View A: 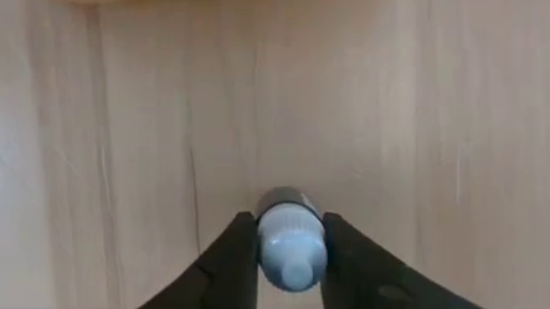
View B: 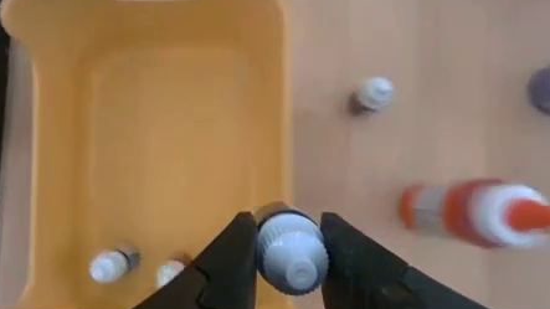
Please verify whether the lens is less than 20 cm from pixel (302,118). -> no
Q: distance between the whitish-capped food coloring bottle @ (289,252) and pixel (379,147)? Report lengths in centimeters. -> 20.2
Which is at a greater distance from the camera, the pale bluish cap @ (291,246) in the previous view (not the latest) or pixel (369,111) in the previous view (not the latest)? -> pixel (369,111) in the previous view (not the latest)
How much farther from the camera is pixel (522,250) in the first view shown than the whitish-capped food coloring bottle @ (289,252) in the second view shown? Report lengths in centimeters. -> 3.5
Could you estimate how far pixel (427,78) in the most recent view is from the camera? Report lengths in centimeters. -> 28.2
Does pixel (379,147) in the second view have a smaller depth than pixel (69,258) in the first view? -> no
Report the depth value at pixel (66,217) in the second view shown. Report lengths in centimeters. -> 22.9
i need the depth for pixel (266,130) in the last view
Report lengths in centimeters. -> 26.7
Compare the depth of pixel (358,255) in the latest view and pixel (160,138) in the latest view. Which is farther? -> pixel (160,138) in the latest view
